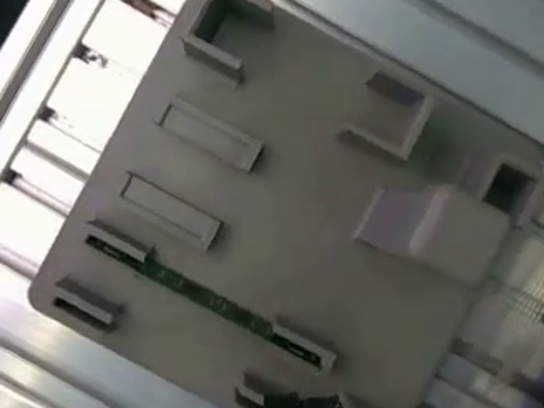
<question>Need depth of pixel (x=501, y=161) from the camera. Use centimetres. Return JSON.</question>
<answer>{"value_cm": 32}</answer>
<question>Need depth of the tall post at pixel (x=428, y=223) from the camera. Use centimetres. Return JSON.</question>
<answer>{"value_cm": 22}</answer>
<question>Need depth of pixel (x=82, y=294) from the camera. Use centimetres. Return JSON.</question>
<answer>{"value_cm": 34}</answer>
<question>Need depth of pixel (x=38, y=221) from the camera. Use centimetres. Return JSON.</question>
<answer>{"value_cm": 36}</answer>
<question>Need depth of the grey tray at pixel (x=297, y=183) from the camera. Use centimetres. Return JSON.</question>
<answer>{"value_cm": 36}</answer>
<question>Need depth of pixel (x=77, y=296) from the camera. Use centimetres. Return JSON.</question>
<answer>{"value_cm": 34}</answer>
